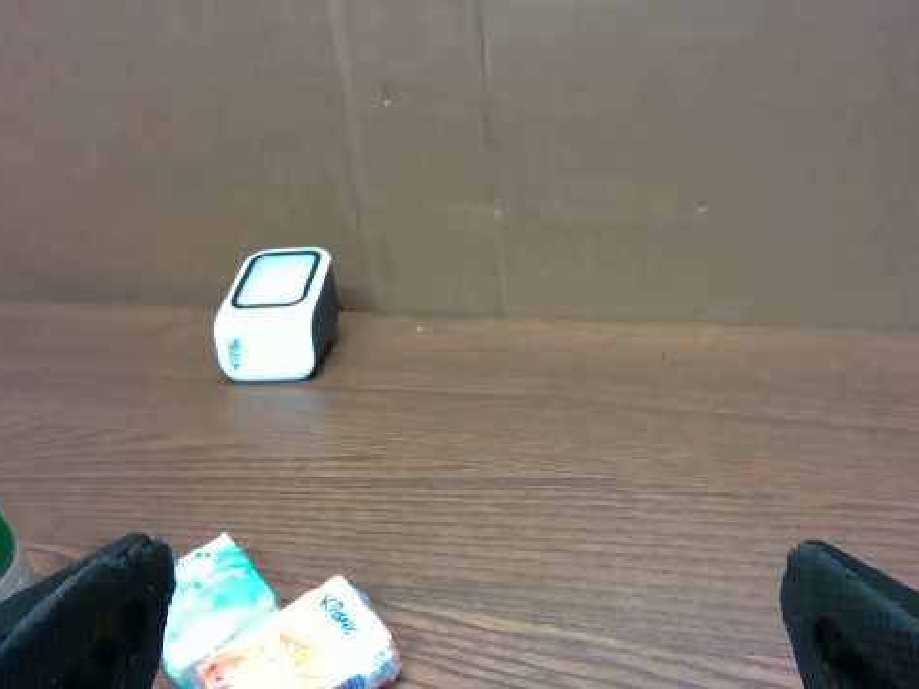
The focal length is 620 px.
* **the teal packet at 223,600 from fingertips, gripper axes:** Left 0.13 m, down 0.16 m, forward 0.14 m
